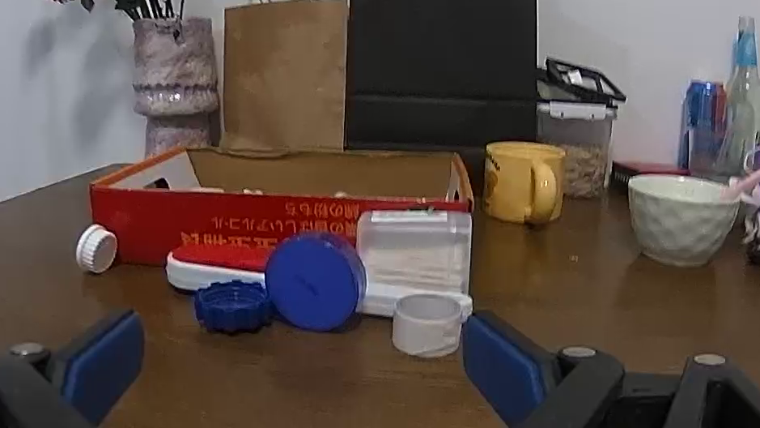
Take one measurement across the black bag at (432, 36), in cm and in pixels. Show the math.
Actual size ≈ 24.9 cm
Endpoints: (348, 34), (536, 40)
Size in the image = sqrt((536 - 348)^2 + (40 - 34)^2) = 188 px
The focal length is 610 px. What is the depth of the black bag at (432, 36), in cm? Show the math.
Depth = focal length * actual size / size in the image = 610 * 24.9 / 188 = 80.8 cm
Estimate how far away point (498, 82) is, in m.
0.741
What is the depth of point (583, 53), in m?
0.807
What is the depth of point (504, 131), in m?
0.748
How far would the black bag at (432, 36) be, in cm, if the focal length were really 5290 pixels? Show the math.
Depth = focal length * actual size / size in the image = 5290 * 24.9 / 188 = 700.6 cm
